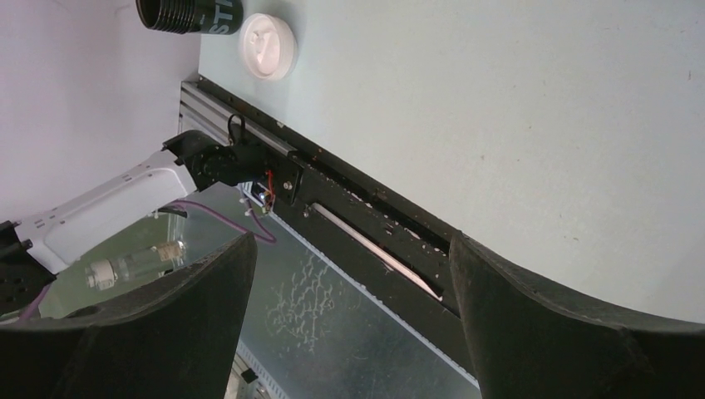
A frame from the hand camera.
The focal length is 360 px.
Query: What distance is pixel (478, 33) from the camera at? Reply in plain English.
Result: That's 14.2 inches.
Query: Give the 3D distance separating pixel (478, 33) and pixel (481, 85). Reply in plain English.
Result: 2.0 inches
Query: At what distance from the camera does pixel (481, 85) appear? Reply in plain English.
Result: Somewhere near 14.5 inches.
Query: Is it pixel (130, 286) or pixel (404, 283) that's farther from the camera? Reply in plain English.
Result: Pixel (130, 286) is the more distant one.
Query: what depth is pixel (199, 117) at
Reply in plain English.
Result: Looks like 29.1 inches.
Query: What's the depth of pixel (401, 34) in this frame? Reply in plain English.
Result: Roughly 16.4 inches from the viewpoint.
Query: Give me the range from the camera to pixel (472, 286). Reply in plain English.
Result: Roughly 4.7 inches from the viewpoint.
